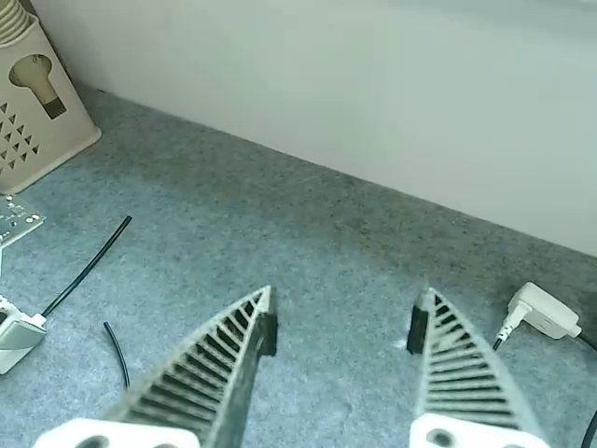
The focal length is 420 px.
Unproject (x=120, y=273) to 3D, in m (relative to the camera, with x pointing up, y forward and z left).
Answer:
(-0.051, 0.437, 0.195)

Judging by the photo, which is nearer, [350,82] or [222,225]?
[350,82]

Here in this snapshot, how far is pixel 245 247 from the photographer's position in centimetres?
44.8

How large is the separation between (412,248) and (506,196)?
0.340ft

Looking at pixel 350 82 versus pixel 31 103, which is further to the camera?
pixel 31 103

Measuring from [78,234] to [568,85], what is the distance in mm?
490

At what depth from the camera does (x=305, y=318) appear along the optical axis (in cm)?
39.5

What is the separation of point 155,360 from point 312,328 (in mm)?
143

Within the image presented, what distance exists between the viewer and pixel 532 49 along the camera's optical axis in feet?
0.994

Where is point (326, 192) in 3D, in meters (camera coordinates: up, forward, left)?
(0.037, 0.490, -0.020)

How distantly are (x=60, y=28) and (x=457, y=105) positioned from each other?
533mm

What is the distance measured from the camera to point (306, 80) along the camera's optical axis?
42.9 cm

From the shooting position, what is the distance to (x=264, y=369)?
14.47 inches

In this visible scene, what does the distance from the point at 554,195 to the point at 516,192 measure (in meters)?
0.032

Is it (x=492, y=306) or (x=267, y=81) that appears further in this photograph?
(x=267, y=81)

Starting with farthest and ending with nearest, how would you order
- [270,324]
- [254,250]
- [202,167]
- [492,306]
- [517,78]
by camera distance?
[202,167] > [254,250] > [492,306] > [517,78] > [270,324]

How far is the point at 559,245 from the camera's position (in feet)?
1.399

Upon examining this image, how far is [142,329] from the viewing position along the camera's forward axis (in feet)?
1.301

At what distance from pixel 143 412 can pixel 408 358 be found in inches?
12.55

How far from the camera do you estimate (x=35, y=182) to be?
0.532 metres

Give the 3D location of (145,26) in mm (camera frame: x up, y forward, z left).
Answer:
(227, 485, 187)

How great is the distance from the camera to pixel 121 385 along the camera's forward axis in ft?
1.200

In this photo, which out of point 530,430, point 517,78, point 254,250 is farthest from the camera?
point 254,250
